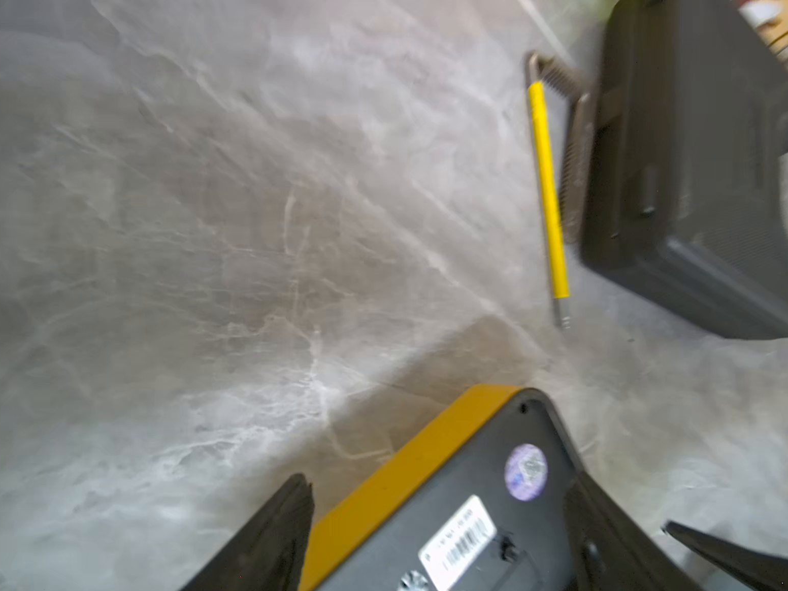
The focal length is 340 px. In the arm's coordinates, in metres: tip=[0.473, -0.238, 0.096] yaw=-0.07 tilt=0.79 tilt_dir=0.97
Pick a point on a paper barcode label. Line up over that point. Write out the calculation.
Paper barcode label: pixel (451, 551)
Where the gripper would land: (362, 443)
Offset right in the picture ≈ 0.029 m
Offset up in the picture ≈ -0.036 m
Picture right, in the arm's axes = (cos(yaw), sin(yaw)) = (cos(-0.07), sin(-0.07)) = (0.998, -0.070)
Picture up, in the arm's axes = (-sin(yaw), cos(yaw)) = (0.070, 0.998)
Move = offset right × picture right + offset up × picture up = 0.029 × (0.998, -0.070) + (-0.036) × (0.070, 0.998) = (0.026, -0.038) m
Target = tip + move = (0.473, -0.238) + (0.026, -0.038) = (0.499, -0.276) m
Distance to move = √(0.026² + (-0.038)²) = 0.046 m
Lined up to begin with (within 0.02 m)? 0.046 ≥ 0.02, so no
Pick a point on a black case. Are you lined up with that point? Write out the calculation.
Black case: pixel (698, 123)
Where the gripper would land: (362, 443)
Offset right in the picture ≈ 0.189 m
Offset up in the picture ≈ 0.177 m
Picture right, in the arm's axes = (cos(yaw), sin(yaw)) = (cos(-0.07), sin(-0.07)) = (0.998, -0.070)
Picture up, in the arm's axes = (-sin(yaw), cos(yaw)) = (0.070, 0.998)
Move = offset right × picture right + offset up × picture up = 0.189 × (0.998, -0.070) + 0.177 × (0.070, 0.998) = (0.201, 0.163) m
Target = tip + move = (0.473, -0.238) + (0.201, 0.163) = (0.674, -0.075) m
Distance to move = √(0.201² + 0.163²) = 0.259 m
Lined up (within 0.02 m)? 0.259 ≥ 0.02, so no
